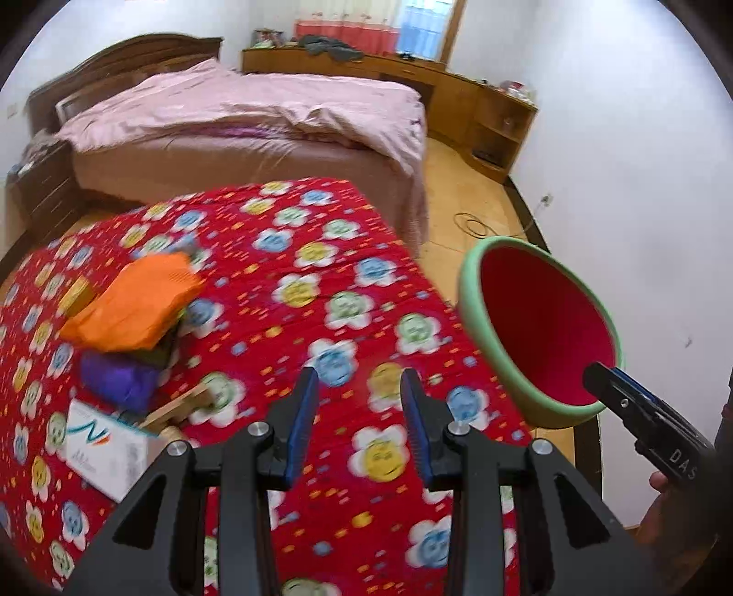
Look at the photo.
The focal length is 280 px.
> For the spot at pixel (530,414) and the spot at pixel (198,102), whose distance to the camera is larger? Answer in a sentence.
That would be the spot at pixel (198,102).
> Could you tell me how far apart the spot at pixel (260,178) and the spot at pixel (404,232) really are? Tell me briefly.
Approximately 50.0 centimetres.
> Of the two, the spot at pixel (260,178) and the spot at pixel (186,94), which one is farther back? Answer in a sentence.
That's the spot at pixel (186,94).
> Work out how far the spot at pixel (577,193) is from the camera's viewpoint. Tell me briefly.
Close to 108.5 centimetres.
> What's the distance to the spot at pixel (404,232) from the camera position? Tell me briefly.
Estimated at 86.6 centimetres.
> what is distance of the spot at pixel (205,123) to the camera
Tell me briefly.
Depth: 72.8 centimetres.
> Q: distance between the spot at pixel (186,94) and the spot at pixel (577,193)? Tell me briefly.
Roughly 229.3 centimetres in a straight line.
